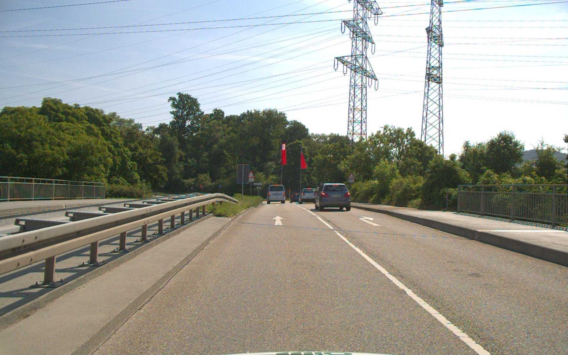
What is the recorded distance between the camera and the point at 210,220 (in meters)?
17.0

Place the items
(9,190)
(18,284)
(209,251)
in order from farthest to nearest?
1. (9,190)
2. (209,251)
3. (18,284)

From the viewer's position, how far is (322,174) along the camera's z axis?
231 ft

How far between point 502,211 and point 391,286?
12.6 meters

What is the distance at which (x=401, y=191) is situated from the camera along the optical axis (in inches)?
1241

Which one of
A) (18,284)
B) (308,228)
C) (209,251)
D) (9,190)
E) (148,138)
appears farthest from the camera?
(148,138)

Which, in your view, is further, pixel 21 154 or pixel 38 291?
pixel 21 154

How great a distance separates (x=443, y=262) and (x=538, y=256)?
2.18m

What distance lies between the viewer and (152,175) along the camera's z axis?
7115 cm

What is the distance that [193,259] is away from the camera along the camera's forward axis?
9074mm

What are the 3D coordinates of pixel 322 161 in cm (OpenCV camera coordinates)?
(492, -177, 7072)

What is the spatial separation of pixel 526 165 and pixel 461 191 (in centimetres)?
337

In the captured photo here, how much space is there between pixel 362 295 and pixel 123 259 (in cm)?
382

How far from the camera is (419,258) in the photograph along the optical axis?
974 cm

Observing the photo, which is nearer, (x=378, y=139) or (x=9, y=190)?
(x=9, y=190)

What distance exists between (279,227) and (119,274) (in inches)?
365

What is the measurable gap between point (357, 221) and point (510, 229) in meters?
6.81

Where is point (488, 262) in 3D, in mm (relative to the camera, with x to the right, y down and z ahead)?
(3938, 1654, 9421)

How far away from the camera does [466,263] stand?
9061 mm

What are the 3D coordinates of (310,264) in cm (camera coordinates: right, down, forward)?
(40, 159, 892)

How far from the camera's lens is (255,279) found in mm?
7439

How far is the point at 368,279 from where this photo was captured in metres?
7.63

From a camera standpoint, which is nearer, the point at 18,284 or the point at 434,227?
the point at 18,284
